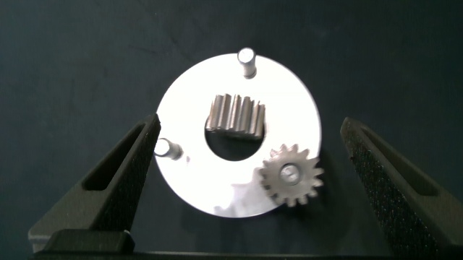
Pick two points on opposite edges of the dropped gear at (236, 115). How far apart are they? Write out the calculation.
True span ~ 3.9 cm
Opposite edges: (210, 110), (263, 121)
Apparent span = sqrt((263 - 210)**2 + (121 - 110)**2) = 54 px
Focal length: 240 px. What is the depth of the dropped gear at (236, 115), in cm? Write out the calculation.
Distance from the camera = focal length * true span / apparent span = 240 * 3.9 / 54 = 17.3 cm
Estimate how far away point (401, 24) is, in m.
0.208
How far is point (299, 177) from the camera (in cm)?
15.4
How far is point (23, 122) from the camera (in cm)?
21.8
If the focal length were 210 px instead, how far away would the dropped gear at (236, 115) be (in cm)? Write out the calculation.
Distance from the camera = focal length * true span / apparent span = 210 * 3.9 / 54 = 15.2 cm
